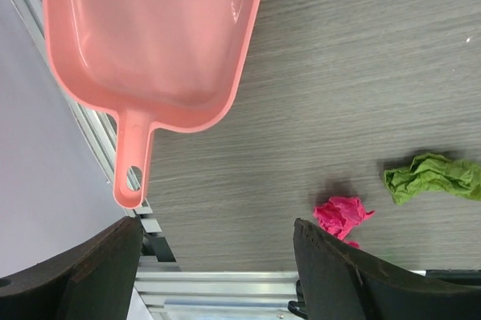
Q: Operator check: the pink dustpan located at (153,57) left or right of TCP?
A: Going by the photo, left.
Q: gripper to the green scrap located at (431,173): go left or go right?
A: The green scrap located at (431,173)? right.
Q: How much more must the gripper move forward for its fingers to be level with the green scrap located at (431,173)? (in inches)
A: 2.8 in ahead.
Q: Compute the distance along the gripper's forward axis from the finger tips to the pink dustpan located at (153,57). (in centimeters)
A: Close to 14.4 cm.
